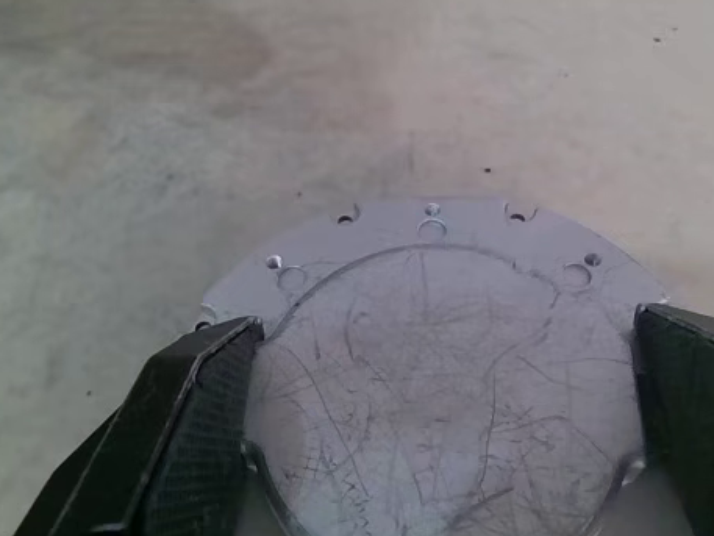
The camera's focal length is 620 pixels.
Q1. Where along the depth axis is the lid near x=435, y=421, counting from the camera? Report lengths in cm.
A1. It's 9.1 cm away.

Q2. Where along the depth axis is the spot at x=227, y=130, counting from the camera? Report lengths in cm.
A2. It's 18.7 cm away.

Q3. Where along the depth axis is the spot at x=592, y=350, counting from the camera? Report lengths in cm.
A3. It's 9.6 cm away.

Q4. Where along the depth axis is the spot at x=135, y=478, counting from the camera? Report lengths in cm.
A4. It's 6.2 cm away.

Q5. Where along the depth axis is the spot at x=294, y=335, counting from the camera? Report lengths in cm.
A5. It's 10.4 cm away.

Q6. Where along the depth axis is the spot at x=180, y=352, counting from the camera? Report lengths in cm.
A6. It's 8.5 cm away.

